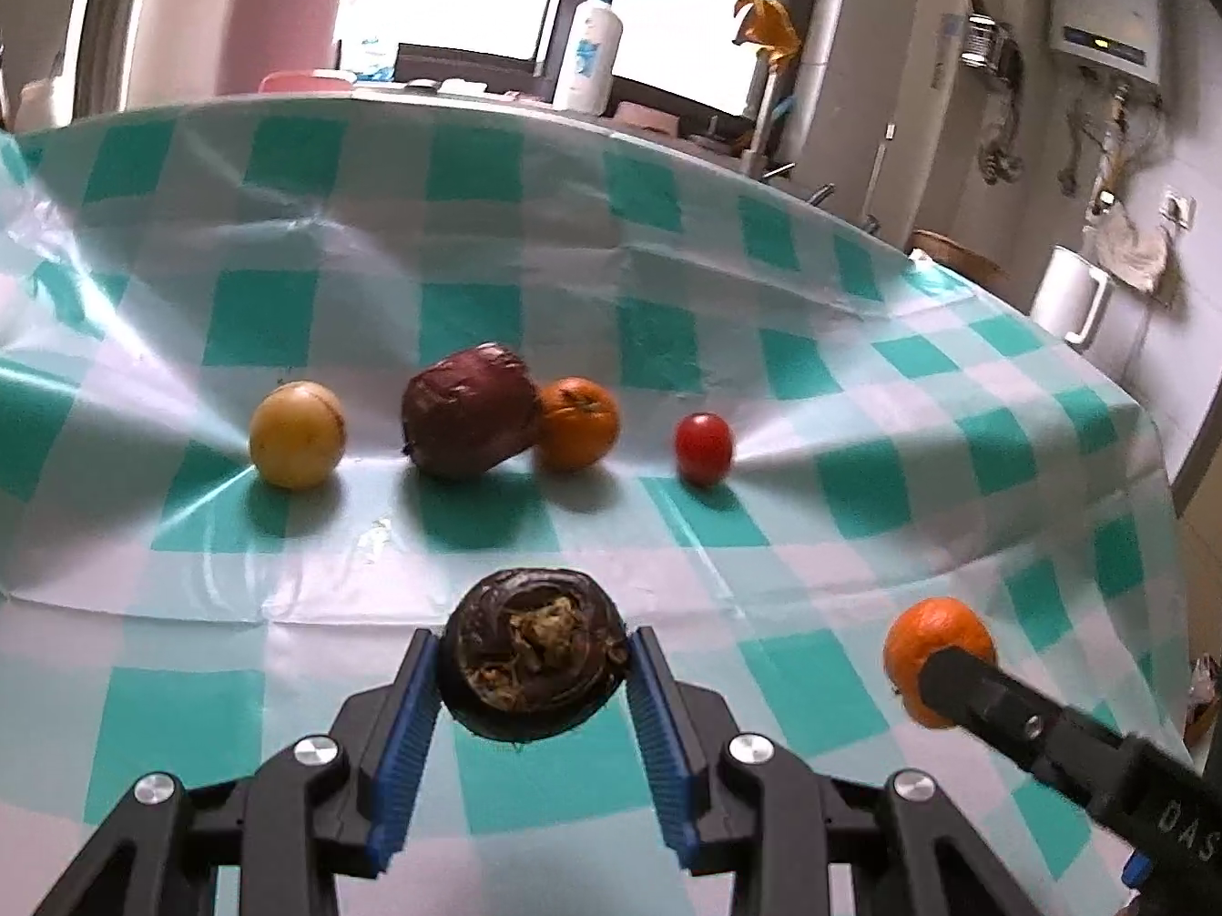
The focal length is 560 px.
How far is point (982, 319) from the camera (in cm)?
35.8
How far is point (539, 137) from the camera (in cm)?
30.0
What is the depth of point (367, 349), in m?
0.269
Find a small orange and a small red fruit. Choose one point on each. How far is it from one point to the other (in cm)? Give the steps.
Small orange: pixel (578, 422), depth ≈ 25.8 cm
Small red fruit: pixel (704, 446), depth ≈ 28.5 cm
Gap in the image plane ≈ 6.9 cm
Depth gap = 28.5 - 25.8 = 2.7 cm
Straight-line distance = √(gap in the image plane² + depth gap²) = √(6.9² + 2.7²) = 7.4 cm
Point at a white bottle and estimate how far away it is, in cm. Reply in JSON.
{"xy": [585, 49], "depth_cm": 71.3}
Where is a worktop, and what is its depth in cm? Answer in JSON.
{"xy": [83, 727], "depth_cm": 12.0}
